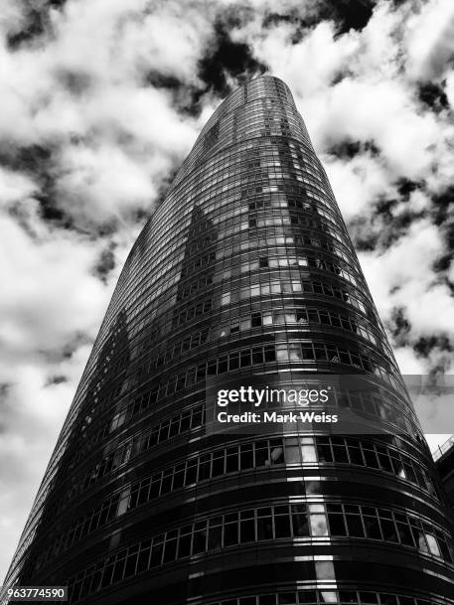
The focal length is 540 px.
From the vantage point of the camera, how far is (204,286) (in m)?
58.9

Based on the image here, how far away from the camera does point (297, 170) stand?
3005 inches

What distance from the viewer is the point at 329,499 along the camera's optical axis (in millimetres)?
32958

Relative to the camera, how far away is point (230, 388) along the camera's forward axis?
43.1m

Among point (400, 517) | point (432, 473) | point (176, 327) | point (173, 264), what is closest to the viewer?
point (400, 517)

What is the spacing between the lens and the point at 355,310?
167 feet

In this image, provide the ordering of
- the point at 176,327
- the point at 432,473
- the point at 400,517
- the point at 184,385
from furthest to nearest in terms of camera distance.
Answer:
the point at 176,327
the point at 184,385
the point at 432,473
the point at 400,517

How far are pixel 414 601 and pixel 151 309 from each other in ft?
143

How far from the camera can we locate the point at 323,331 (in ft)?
152

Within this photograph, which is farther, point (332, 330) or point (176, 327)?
point (176, 327)

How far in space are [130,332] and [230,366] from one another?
2404cm

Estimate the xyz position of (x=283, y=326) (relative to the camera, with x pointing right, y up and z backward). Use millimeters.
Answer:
(4932, -2075, -46998)

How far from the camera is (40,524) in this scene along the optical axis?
5464cm

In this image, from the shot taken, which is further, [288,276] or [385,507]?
[288,276]

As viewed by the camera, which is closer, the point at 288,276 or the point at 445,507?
the point at 445,507

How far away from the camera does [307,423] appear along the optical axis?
3774 cm

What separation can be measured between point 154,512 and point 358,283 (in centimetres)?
3170

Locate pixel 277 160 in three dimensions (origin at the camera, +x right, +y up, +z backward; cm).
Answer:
(739, 2073, -7877)

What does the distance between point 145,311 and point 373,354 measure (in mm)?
30021

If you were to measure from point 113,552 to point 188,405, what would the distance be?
12.2 metres

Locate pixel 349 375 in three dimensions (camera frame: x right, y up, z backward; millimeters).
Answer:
(9602, -5698, -42401)

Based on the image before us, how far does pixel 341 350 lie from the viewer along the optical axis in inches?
1765

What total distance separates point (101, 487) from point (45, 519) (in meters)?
12.9
